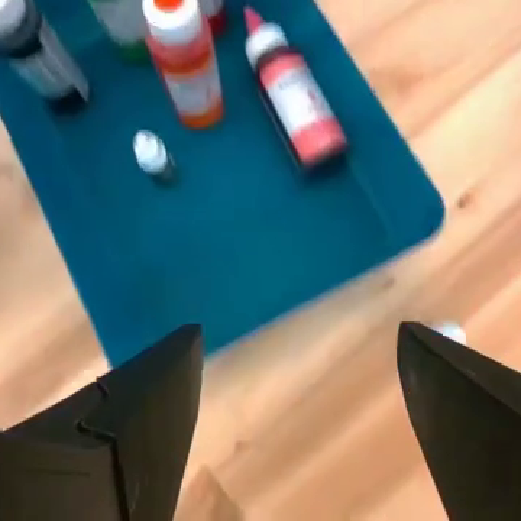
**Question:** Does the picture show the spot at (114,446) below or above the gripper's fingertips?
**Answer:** Below.

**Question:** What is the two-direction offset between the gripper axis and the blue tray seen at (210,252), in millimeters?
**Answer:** Left: 44 millimeters, down: 41 millimeters.

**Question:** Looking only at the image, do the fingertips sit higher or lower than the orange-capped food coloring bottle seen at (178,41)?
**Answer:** Lower.

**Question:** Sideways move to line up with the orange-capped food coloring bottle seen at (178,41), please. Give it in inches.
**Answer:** Left: 2.1 inches.

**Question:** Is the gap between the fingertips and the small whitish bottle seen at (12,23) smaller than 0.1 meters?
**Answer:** No.

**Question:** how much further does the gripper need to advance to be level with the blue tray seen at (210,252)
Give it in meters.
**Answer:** 0.193 meters.

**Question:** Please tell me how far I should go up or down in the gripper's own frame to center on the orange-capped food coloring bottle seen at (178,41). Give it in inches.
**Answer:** Up: 3.2 inches.

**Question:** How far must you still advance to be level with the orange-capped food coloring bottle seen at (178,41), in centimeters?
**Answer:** 16.2 centimeters.

